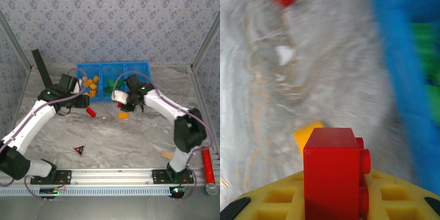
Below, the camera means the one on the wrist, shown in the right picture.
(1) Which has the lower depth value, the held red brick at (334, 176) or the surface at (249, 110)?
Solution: the held red brick at (334, 176)
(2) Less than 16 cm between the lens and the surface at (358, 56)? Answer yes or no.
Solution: no
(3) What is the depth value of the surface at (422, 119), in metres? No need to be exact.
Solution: 0.16 m
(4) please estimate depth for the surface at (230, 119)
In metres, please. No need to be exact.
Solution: 0.19 m
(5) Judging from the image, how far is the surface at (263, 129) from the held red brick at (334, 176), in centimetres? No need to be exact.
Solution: 15 cm
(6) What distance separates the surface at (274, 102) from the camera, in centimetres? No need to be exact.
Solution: 20 cm
